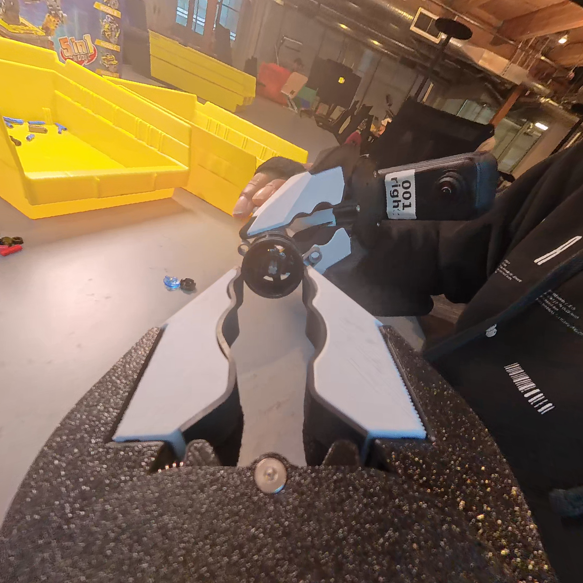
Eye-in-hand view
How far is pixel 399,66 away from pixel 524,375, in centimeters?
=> 657.8 cm.
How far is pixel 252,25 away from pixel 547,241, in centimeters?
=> 568.4 cm.
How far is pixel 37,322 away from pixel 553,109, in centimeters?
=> 768.3 cm.
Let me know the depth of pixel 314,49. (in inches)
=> 182.6 in.
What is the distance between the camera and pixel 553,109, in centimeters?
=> 526.9 cm.
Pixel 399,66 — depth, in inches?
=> 202.5 in.
